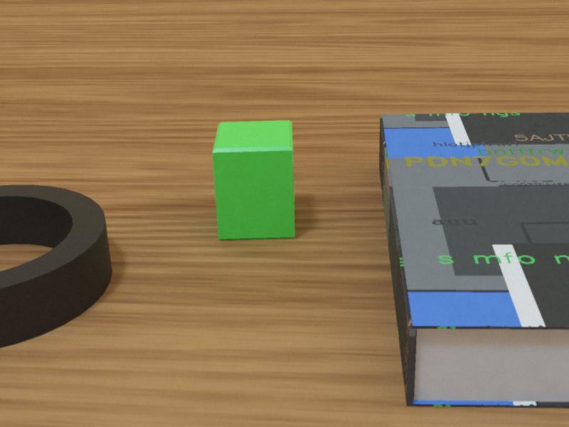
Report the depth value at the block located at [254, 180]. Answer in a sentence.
It's roughly 369 mm from the lens.

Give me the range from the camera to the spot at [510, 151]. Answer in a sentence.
The depth is 389 mm.

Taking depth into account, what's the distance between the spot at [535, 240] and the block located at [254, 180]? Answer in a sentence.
It comes to 124 mm.

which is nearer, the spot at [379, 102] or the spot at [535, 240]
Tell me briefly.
Should be the spot at [535, 240].

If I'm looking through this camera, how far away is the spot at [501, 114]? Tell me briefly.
Approximately 437 mm.

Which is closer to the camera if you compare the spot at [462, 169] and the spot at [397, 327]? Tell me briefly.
Going with the spot at [397, 327].

